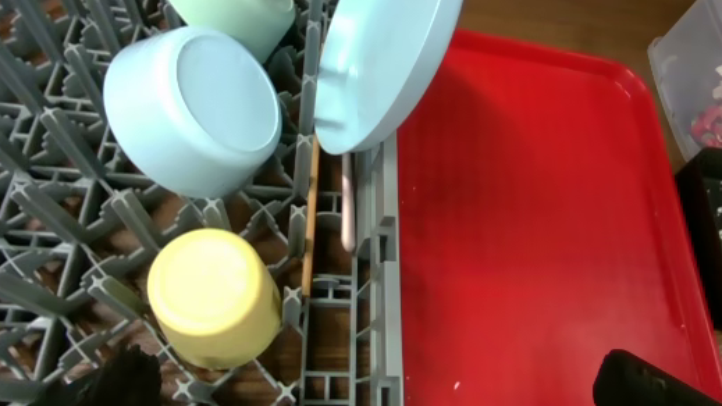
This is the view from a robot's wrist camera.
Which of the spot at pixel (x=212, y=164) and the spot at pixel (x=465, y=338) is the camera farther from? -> The spot at pixel (x=465, y=338)
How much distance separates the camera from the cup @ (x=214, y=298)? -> 228 mm
